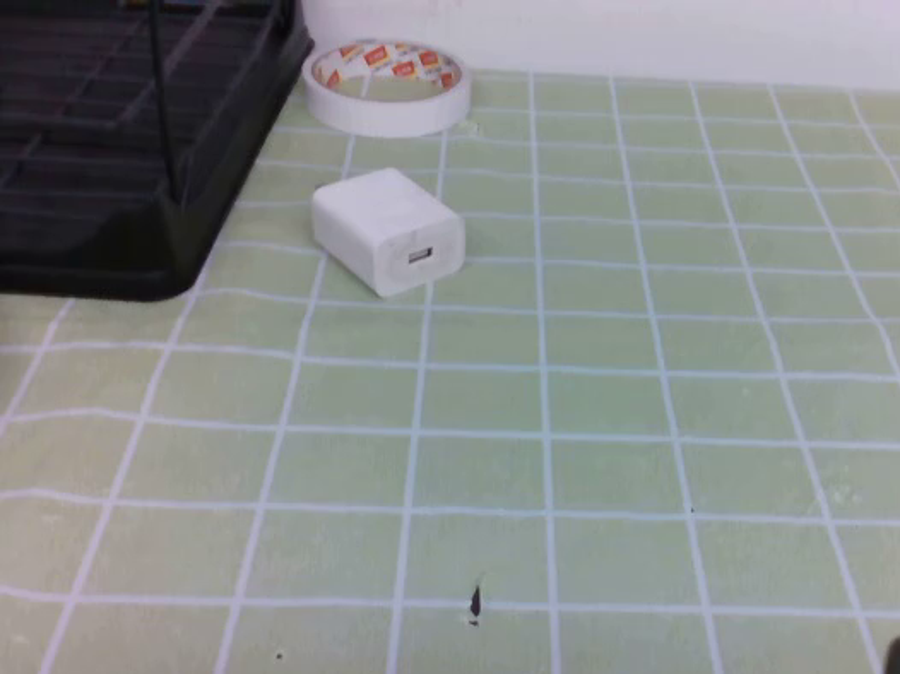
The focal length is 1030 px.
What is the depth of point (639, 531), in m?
0.355
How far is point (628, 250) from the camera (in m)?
0.499
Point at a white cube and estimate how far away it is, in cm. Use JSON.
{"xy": [378, 223], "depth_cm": 44.6}
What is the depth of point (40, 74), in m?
0.569
